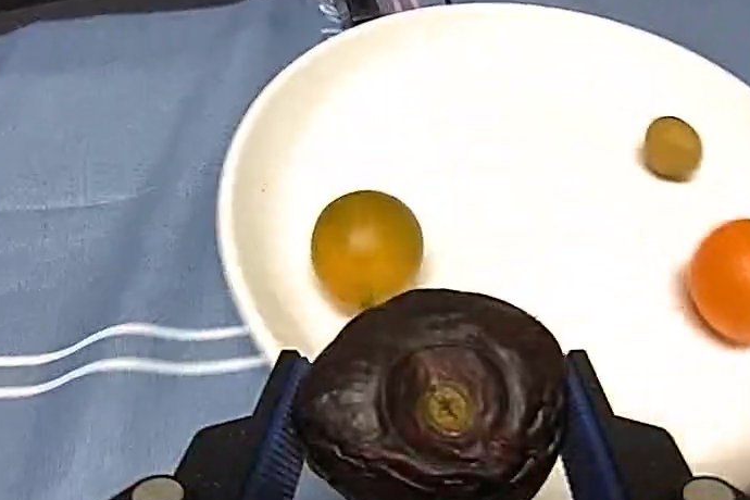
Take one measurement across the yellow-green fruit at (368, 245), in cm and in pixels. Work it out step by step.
Real size ≈ 3.8 cm
Endpoints: (313, 273), (417, 221)
Size in the image = √((417 - 313)² + (273 - 221)²) = 116 px
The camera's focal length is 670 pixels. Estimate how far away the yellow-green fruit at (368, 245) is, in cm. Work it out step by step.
Distance from the camera = focal length · real size / size in the image = 670 · 3.8 / 116 = 21.9 cm
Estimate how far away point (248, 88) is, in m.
0.321
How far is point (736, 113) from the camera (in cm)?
29.9
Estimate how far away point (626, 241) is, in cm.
26.5
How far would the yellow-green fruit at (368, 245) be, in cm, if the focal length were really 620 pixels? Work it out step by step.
Distance from the camera = focal length · real size / size in the image = 620 · 3.8 / 116 = 20.3 cm
